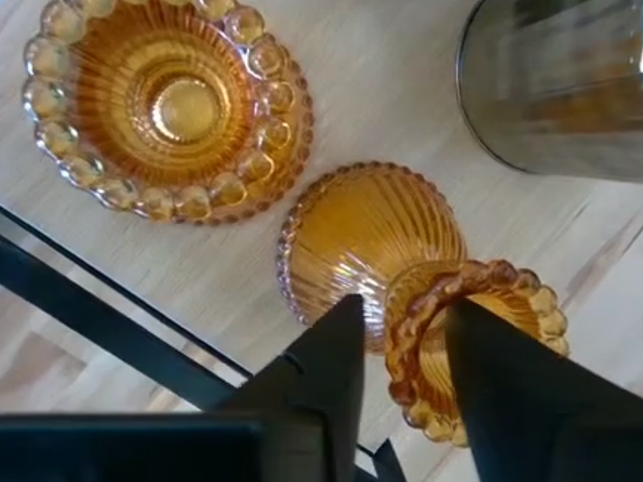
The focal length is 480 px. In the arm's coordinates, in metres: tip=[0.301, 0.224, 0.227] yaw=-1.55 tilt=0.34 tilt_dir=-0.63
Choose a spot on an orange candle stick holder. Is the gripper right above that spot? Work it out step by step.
Orange candle stick holder: at (375, 249)
Spot straight below the gripper: (408, 315)
Gap right in the image ≈ -0.002 m
Gap up in the image ≈ 0.012 m
Image right, in the arm's axes = (cos(yaw), sin(yaw)) = (cos(-1.55), sin(-1.55)) = (0.021, -1.000)
Image up, in the arm's axes = (-sin(yaw), cos(yaw)) = (1.000, 0.021)
Move = gap right × image right + gap up × image up = -0.002 × (0.021, -1.000) + 0.012 × (1.000, 0.021) = (0.012, 0.002) m
New position = tip + move = (0.301, 0.224) + (0.012, 0.002) = (0.313, 0.226) m
Length of the move = √(0.012² + 0.002²) = 0.012 m
Lined up (within 0.02 m)? 0.012 < 0.02, so yes
